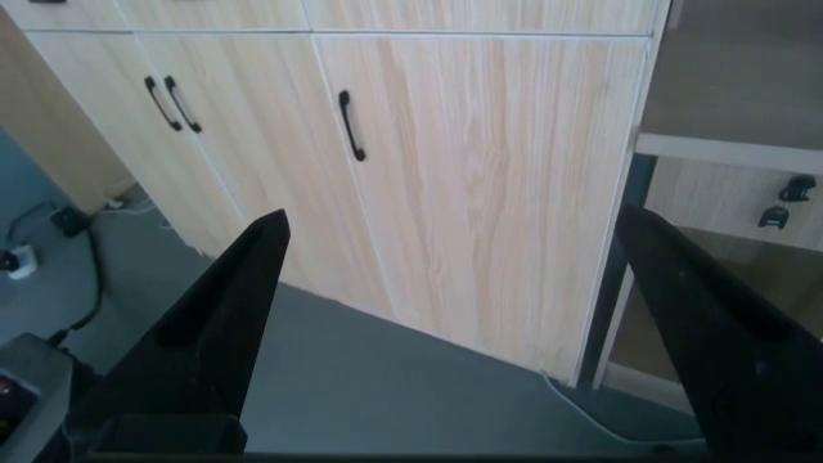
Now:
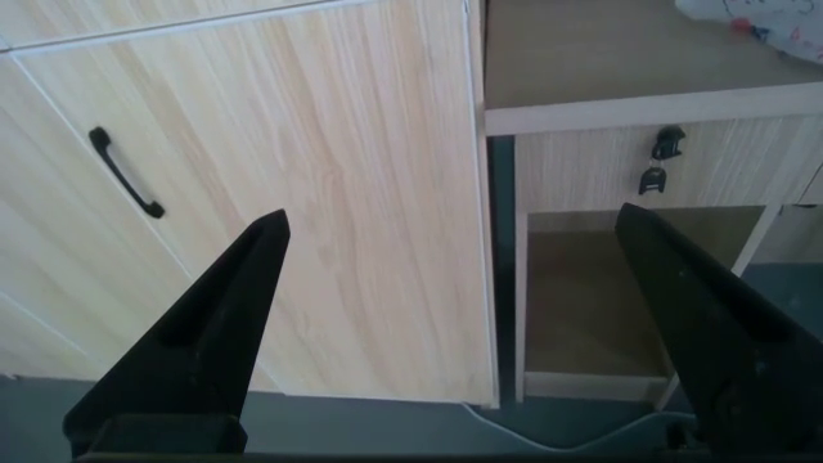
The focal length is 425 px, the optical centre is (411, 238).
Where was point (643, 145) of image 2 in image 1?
[773, 186]
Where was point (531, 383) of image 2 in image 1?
[610, 374]
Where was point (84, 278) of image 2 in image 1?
[287, 193]
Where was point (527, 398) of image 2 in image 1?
[603, 386]
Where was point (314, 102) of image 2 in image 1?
[506, 102]
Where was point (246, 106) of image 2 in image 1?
[454, 95]
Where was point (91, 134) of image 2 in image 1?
[340, 94]
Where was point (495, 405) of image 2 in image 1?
[572, 384]
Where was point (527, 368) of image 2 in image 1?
[611, 358]
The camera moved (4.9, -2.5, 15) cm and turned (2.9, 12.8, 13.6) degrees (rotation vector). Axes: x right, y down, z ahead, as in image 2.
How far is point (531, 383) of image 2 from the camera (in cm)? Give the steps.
Same point in image 1: (610, 374)
Lens distortion: small
With the camera's turn undone = (610, 374) rotated by (-2.9, -12.8, -13.6) degrees = (533, 349)
Shift in y = 349 − 383 = -34 px
Pixels from centre = 349 − 238 = 111 px
Depth = (focal length × move down − pixels from centre × move ahead) ÷ shift = (425 × (-2.5) − 111 × 15) ÷ (-34) = (-1062.5 − 1665) ÷ (-34) = -2727.5 ÷ (-34) = 80.2 cm
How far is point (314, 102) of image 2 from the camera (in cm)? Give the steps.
Same point in image 1: (506, 102)
Lens distortion: small
With the camera's turn undone = (506, 102) rotated by (-2.9, -12.8, -13.6) degrees = (379, 120)
Shift in x = 379 − 314 = 65 px
Pixels from centre = 379 − 411 = -32 px
Depth = (focal length × move right − pixels from centre × move ahead) ÷ shift = (425 × 4.9 − (-32) × 15) ÷ 65 = (2082.5 − (-480)) ÷ 65 = 2562.5 ÷ 65 = 39.4 cm
